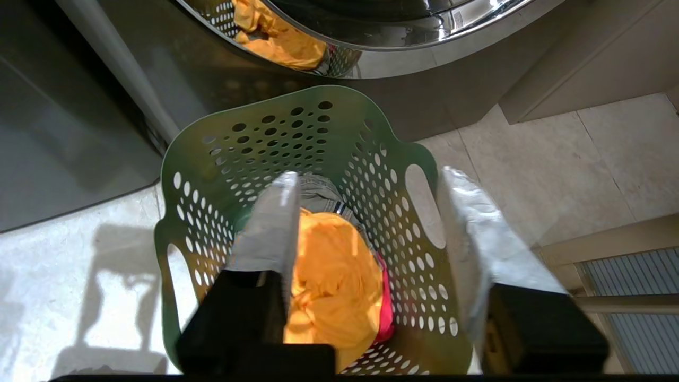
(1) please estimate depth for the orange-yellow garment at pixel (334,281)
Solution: About 52.8 centimetres.
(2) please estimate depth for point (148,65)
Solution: About 38.0 centimetres.
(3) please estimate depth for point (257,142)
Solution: About 50.0 centimetres.
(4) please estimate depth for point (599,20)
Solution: About 55.0 centimetres.
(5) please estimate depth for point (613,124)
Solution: About 87.1 centimetres.
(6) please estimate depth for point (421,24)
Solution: About 41.6 centimetres.
